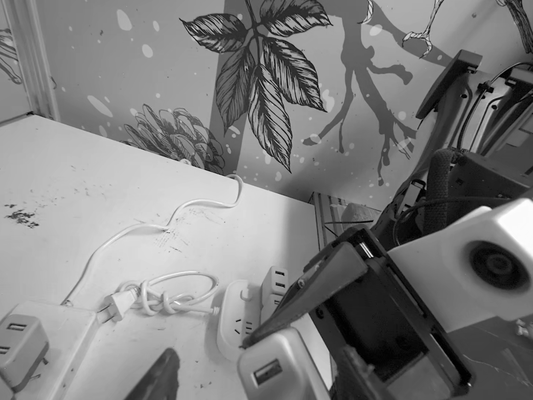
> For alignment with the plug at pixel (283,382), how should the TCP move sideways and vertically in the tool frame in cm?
1.1 cm right, then 1.4 cm down
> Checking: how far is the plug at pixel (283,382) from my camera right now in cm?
about 10.1 cm
